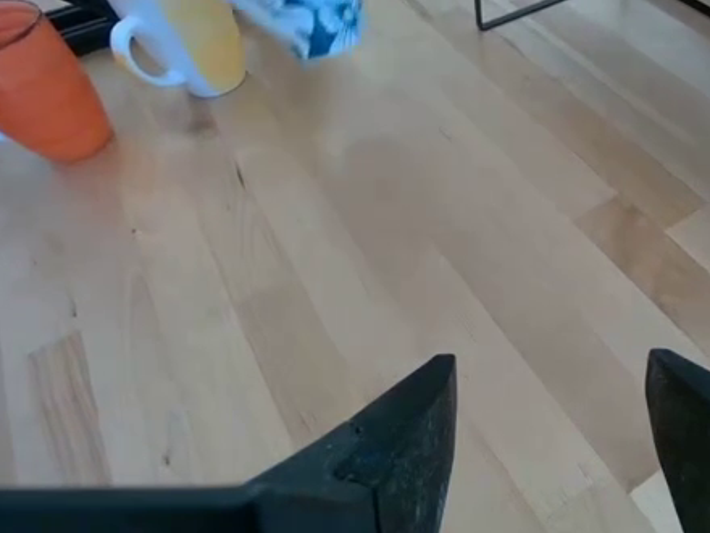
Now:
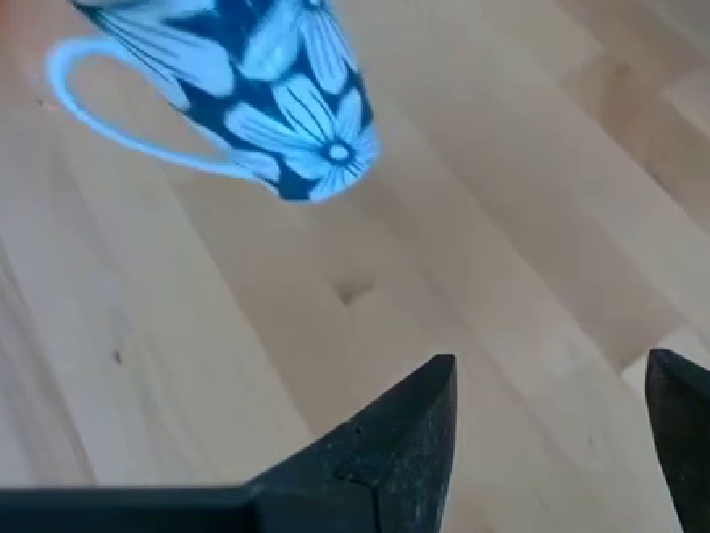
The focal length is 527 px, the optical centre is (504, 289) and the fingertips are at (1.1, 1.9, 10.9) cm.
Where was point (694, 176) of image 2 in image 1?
[696, 305]
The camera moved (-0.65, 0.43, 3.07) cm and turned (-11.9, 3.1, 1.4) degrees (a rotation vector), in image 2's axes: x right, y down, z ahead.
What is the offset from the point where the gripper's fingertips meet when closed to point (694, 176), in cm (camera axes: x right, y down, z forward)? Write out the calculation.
Match in image 1: (696, 305)
Lens distortion: small
Without the rotation = (696, 305) rotated by (11.9, -3.1, -1.4) degrees = (666, 191)
Shift in x = 666 - 694 = -28 px
Pixels from centre = 666 - 504 = 162 px
Depth = (focal length * move right - pixels from centre * move ahead) / shift = (527 * (-0.65) - 162 * 3.07) / (-28) = (-342.55 - 497.34) / (-28) = -839.89 / (-28) = 30.0 cm
Right of the camera = (x - centre x) * depth / focal length = (694 - 504) * 30.0 / 527 = 10.8 cm
Down from the camera = (y - centre y) * depth / focal length = (176 - 289) * 30.0 / 527 = -6.4 cm
From the fingertips = (right, down, depth) - fingertips = (10.8, -6.4, 30.0) - (1.1, 1.9, 10.9) = (9.7, -8.3, 19.1) cm
Between the fingers? no
